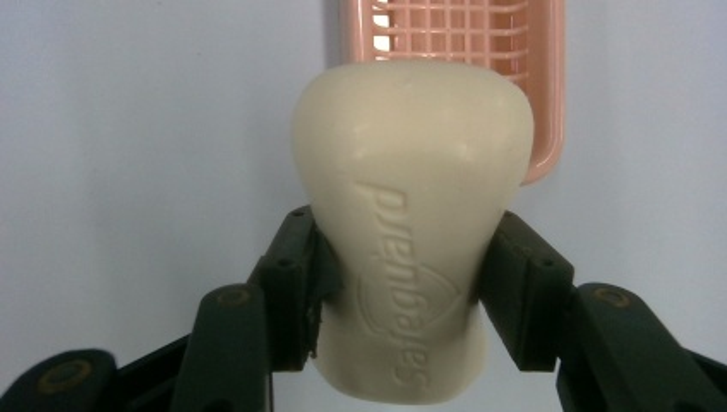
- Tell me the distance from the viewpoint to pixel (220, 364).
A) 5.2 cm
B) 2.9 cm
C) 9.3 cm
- A)
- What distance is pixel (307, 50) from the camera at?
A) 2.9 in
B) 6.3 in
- B)
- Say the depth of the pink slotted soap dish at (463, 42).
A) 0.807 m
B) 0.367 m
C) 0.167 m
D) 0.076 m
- C)
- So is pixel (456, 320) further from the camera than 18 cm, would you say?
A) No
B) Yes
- A)
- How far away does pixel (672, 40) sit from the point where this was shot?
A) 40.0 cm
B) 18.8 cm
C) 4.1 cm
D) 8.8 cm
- B)
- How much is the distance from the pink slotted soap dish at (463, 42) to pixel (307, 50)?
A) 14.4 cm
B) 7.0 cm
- B)
